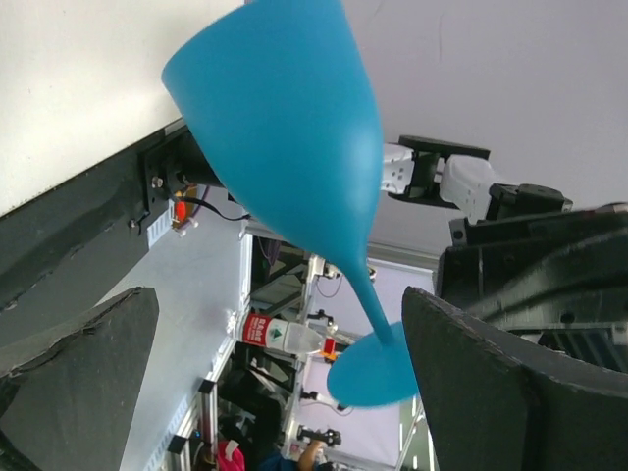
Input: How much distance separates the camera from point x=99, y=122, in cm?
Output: 35.3 cm
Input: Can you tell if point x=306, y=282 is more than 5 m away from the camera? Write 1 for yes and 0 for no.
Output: 0
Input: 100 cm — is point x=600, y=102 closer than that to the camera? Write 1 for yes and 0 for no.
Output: 1
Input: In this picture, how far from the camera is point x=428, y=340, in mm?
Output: 123 mm
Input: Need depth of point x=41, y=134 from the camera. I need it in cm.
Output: 29.0 cm
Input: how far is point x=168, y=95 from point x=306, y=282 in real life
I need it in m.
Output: 1.718 m
